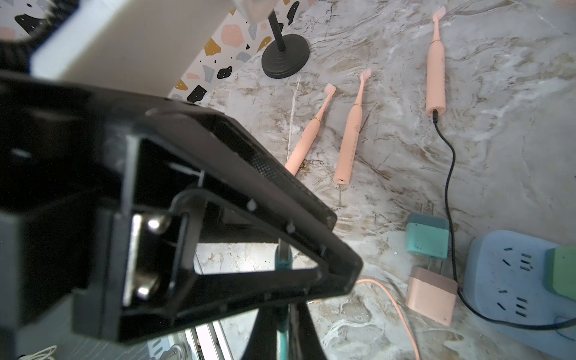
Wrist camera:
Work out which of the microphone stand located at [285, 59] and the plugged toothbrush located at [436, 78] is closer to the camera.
From the camera's viewpoint, the closer of the microphone stand located at [285, 59] and the plugged toothbrush located at [436, 78] is the plugged toothbrush.

